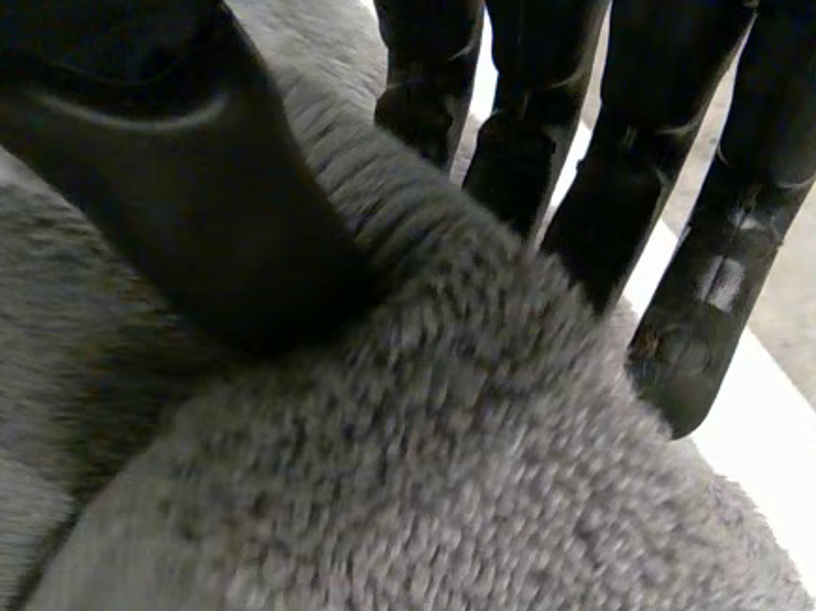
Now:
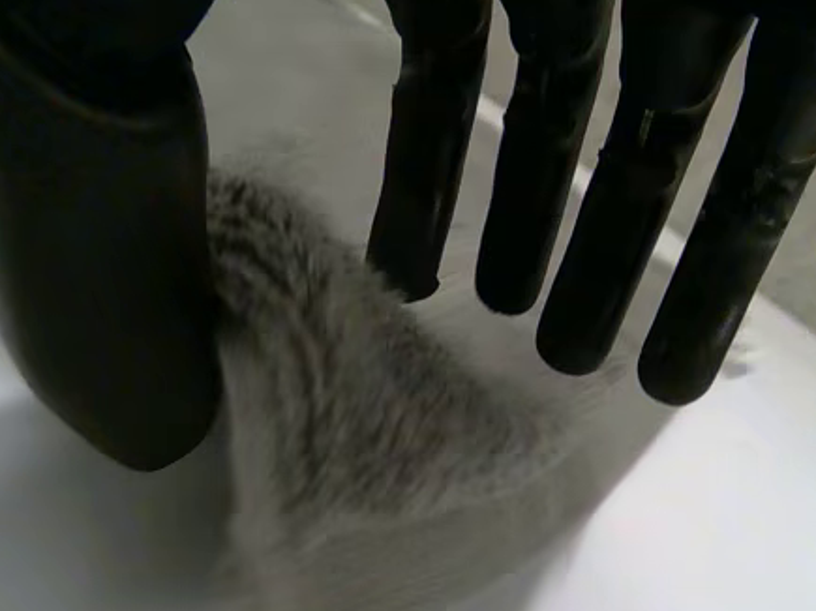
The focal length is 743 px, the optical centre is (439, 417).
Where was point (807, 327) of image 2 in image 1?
[797, 390]
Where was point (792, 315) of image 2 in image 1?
[787, 377]
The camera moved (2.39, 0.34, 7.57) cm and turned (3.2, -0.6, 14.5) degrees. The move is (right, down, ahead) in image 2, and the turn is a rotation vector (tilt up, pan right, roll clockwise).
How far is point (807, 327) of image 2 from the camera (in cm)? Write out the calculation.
Match in image 1: (797, 390)
Lens distortion: small
Without the rotation = (797, 390) rotated by (-3.2, 0.6, -14.5) degrees = (792, 341)
Parallax in x = 792 - 807 = -15 px
Pixels from centre = 792 - 439 = 353 px
Depth = (focal length * move right - pixels from centre * move ahead) / parallax = (743 * 2.39 - 353 * 7.57) / (-15) = (1775.77 - 2672.21) / (-15) = -896.44 / (-15) = 59.8 cm
